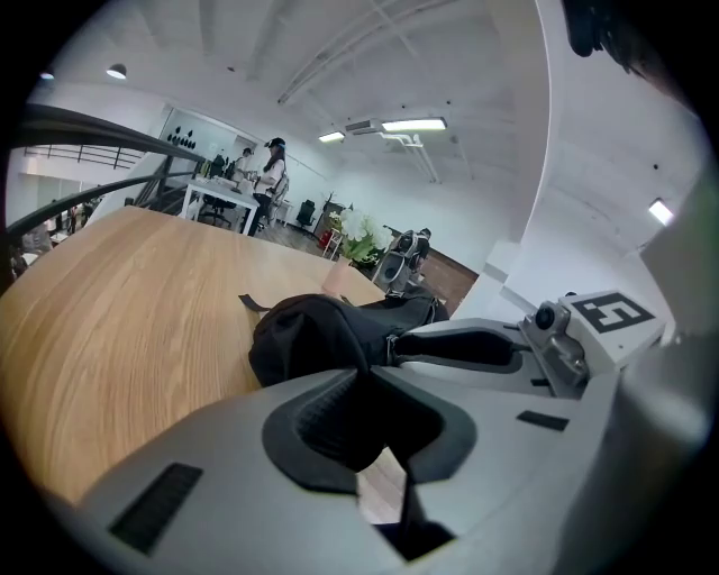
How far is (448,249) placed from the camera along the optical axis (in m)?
2.870

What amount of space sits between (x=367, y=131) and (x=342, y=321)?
3.915 metres

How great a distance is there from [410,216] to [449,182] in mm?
1077

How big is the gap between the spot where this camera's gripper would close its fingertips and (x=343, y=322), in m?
0.035

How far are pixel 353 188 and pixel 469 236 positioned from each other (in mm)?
3400

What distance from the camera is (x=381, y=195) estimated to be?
3862 millimetres

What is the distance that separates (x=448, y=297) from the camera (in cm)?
283.9

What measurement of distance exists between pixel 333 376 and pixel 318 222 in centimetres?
562.6

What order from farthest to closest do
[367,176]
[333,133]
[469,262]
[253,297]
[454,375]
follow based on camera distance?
[367,176], [333,133], [469,262], [253,297], [454,375]

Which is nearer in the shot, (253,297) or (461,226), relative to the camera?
(253,297)

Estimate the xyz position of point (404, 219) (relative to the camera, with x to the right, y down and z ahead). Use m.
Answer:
(0.971, -1.433, 3.448)

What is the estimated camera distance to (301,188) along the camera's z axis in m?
4.799

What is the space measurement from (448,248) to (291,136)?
5419 millimetres

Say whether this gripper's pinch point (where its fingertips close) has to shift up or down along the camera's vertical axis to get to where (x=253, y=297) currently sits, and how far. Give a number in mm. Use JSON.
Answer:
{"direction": "up", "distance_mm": 29}

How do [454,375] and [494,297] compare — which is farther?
[494,297]

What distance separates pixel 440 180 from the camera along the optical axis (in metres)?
2.989

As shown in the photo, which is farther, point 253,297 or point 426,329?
point 253,297

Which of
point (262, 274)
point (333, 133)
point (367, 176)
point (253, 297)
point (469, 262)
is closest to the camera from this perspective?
point (253, 297)

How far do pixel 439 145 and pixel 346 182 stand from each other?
3.017 meters

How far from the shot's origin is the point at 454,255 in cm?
280.3

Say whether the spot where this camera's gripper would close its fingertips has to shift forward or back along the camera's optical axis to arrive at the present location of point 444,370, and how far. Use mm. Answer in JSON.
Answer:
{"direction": "back", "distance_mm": 22}

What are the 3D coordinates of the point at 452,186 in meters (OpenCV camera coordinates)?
(1.834, -1.973, 2.849)

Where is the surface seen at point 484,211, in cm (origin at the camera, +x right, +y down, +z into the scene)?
(221.3, -132.0, 246.8)

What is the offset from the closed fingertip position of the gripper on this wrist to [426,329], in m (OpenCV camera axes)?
(0.046, -0.018, 0.021)

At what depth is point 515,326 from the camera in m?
0.122

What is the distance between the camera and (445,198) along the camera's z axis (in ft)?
9.639

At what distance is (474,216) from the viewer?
8.474 ft
